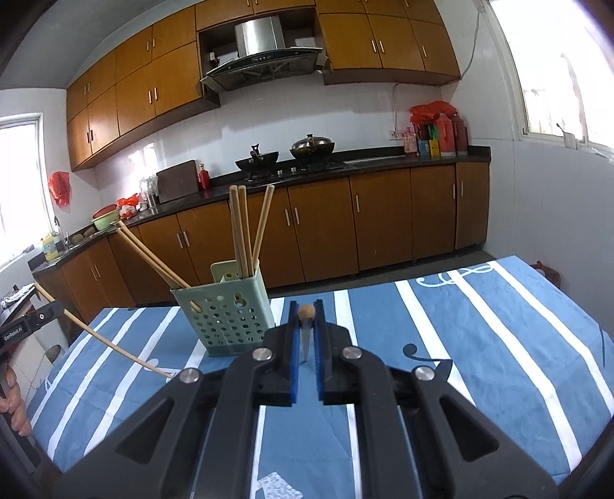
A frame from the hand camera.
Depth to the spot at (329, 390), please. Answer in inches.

2.6 inches.

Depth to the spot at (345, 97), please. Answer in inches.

65.0 inches.

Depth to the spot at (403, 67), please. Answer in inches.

48.6 inches.

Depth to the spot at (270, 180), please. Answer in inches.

56.0 inches.

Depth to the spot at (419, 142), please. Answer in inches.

65.4 inches.

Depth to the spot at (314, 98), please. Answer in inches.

65.0 inches.

